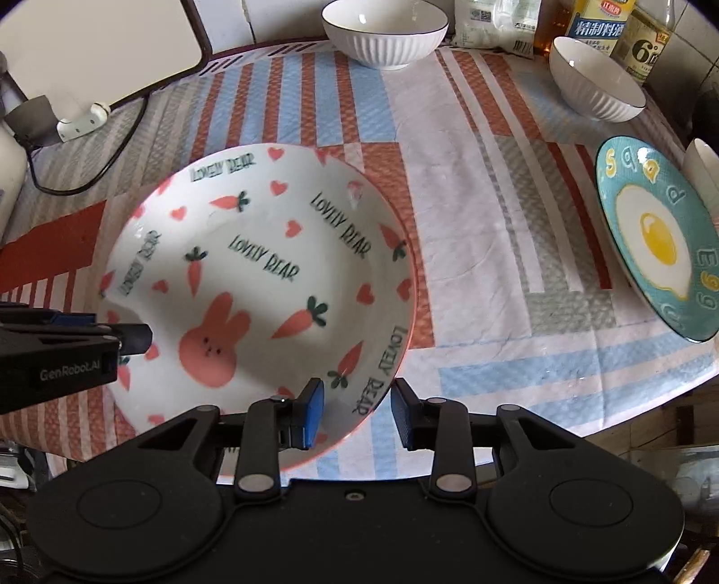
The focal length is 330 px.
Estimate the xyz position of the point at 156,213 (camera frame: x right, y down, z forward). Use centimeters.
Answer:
(-13.4, -6.7, 19.2)

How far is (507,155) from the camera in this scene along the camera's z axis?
232mm

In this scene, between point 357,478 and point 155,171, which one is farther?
point 155,171

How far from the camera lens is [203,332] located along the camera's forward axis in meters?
0.190

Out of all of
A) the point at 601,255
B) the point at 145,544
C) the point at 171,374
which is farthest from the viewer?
the point at 601,255

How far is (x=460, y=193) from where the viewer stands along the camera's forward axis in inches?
8.76

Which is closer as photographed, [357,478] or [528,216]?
[357,478]

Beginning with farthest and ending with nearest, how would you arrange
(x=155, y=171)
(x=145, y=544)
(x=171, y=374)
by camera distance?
(x=155, y=171) → (x=171, y=374) → (x=145, y=544)

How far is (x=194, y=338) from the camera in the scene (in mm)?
189

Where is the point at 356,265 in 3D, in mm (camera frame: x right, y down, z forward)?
(1, -26, 191)

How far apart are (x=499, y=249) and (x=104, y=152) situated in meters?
0.403

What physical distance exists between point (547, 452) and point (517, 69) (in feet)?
1.271

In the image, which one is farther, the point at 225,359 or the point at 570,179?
the point at 570,179

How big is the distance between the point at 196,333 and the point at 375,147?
0.186 metres

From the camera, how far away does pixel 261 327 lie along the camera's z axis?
7.50 inches

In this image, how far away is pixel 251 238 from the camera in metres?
0.203

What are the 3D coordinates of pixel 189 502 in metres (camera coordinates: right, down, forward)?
(-0.029, 0.034, 0.047)

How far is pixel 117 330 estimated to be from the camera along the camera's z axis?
5.89 inches

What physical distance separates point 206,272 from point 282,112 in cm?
16.3

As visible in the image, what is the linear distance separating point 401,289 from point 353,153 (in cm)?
13.1

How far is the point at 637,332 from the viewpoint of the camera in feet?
0.624

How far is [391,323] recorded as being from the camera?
0.167 m

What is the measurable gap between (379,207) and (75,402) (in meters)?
0.280
